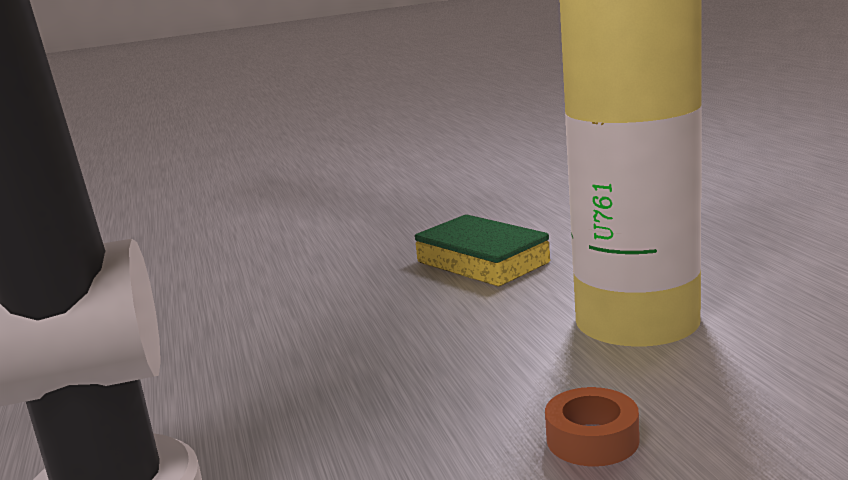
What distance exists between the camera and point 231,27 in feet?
11.194

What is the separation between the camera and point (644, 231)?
0.559 meters

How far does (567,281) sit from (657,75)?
0.225 m

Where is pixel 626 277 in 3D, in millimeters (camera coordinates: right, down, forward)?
(134, 25, 573)

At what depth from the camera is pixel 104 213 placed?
104.7cm

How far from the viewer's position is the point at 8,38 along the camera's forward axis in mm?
321

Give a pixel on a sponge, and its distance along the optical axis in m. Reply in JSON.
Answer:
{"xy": [483, 249], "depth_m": 0.717}

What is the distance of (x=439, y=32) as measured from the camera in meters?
2.522

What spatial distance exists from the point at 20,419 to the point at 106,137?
1019mm

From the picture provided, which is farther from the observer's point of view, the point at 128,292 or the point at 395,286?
the point at 395,286

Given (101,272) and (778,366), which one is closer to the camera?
(101,272)

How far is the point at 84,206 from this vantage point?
1.235ft

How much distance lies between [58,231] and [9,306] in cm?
4.3

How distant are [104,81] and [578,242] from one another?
1958mm

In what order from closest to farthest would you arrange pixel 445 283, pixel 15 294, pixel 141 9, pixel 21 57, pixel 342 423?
pixel 21 57 → pixel 15 294 → pixel 342 423 → pixel 445 283 → pixel 141 9

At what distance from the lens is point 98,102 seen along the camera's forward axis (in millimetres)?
1918

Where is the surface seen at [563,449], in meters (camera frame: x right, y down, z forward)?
(0.076, 0.114, 0.471)

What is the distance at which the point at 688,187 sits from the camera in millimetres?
559
